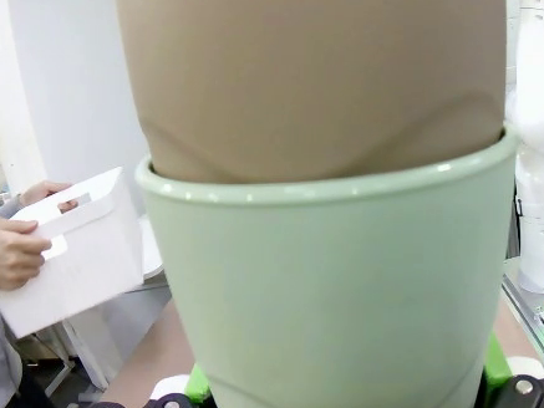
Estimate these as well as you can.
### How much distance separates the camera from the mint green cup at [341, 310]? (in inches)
2.6 inches.

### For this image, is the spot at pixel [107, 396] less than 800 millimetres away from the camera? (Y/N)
Y.

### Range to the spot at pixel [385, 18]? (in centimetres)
5.4 centimetres.

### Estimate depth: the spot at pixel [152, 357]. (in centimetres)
68.6 centimetres.

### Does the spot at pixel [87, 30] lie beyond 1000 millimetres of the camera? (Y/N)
Y.

